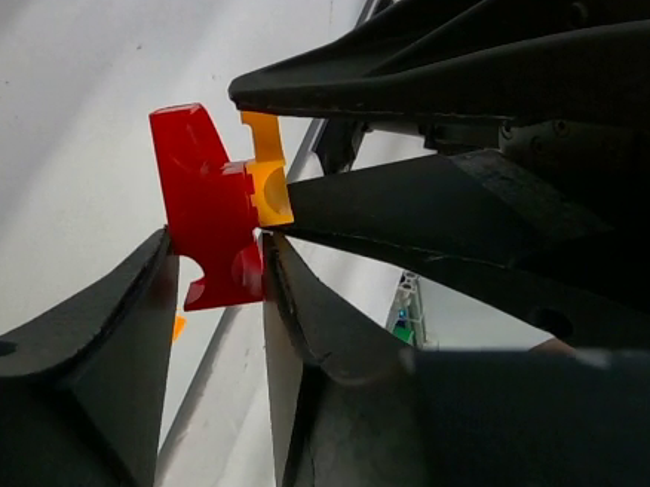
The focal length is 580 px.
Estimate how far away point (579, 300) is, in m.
0.116
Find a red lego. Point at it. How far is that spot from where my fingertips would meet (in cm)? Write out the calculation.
Where the fingertips would meet: pixel (218, 240), depth ≈ 14.9 cm
Red lego: pixel (204, 201), depth ≈ 13.3 cm
Forward = object depth - fingertip depth = 13.3 - 14.9 = -1.6 cm
Right of the fingertips ≈ -0.3 cm
Down from the fingertips ≈ -1.1 cm
Straight-line distance = sqrt(forward^2 + right^2 + down^2) = sqrt((-1.6)^2 + (-0.3)^2 + (-1.1)^2) = 2.0 cm
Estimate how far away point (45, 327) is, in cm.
8.4
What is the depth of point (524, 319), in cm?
12.6
